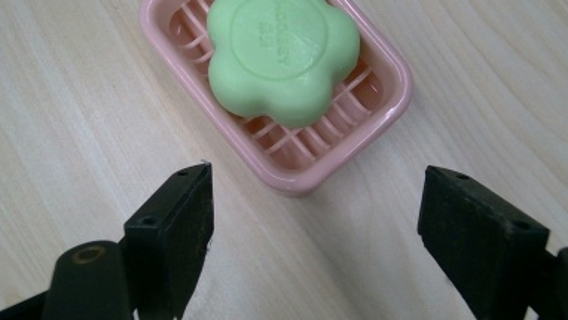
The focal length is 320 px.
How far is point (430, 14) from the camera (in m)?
0.18
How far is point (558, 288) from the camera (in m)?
0.06
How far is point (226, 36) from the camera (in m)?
0.13
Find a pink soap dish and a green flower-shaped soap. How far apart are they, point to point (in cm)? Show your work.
Pink soap dish: pixel (293, 157), depth ≈ 16.0 cm
Green flower-shaped soap: pixel (284, 37), depth ≈ 12.7 cm
Gap in the image plane ≈ 4.6 cm
Depth gap = 16.0 − 12.7 = 3.3 cm
Distance = √(gap in the image plane² + depth gap²) = √(4.6² + 3.3²) = 5.7 cm
